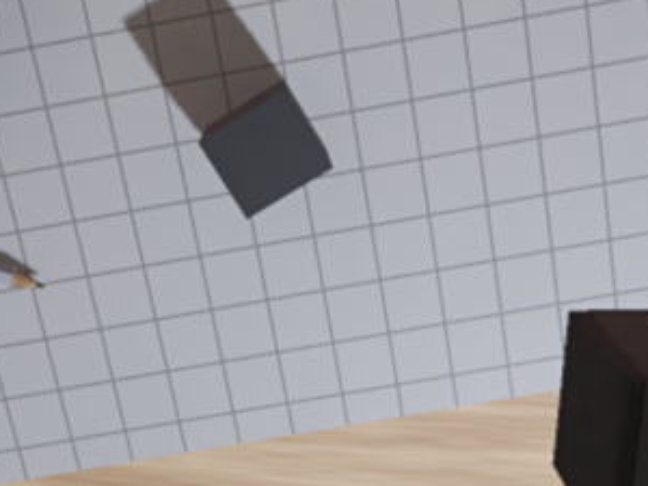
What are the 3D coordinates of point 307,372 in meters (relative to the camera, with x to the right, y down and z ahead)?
(-0.008, 0.060, 0.419)

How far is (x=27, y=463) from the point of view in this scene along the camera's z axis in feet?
1.390

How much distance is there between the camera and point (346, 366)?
419mm

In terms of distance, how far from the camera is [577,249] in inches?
16.16

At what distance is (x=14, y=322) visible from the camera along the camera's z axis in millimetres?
404

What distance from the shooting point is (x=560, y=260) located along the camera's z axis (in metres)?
0.411

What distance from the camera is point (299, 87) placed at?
0.383 metres

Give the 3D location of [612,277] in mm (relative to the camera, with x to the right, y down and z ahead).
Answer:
(129, 15, 415)

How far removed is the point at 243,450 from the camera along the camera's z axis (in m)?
0.430

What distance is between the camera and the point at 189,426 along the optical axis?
42.3 cm
